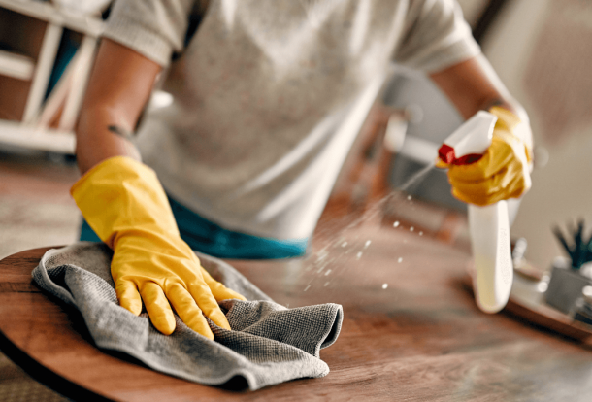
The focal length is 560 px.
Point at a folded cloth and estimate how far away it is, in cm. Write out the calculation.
Location: (186, 350)
Endpoints: (35, 280), (326, 364)
Size in the image = sqrt((326 - 35)^2 + (364 - 280)^2) = 303 px
Physical size: about 28.9 cm
Depth = focal length * physical size / size in the image = 560 * 28.9 / 303 = 53.4 cm
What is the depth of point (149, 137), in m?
0.968
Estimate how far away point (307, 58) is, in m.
0.919
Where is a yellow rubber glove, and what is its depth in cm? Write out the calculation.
Location: (148, 248)
Endpoints: (96, 166), (207, 337)
Size in the image = sqrt((207 - 96)^2 + (337 - 166)^2) = 204 px
Physical size: about 24.1 cm
Depth = focal length * physical size / size in the image = 560 * 24.1 / 204 = 66.2 cm
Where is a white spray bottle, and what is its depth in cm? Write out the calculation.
Location: (483, 217)
Endpoints: (470, 118), (497, 311)
Size in the image = sqrt((497 - 470)^2 + (311 - 118)^2) = 195 px
Physical size: about 26.5 cm
Depth = focal length * physical size / size in the image = 560 * 26.5 / 195 = 76.1 cm
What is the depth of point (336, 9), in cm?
91.2
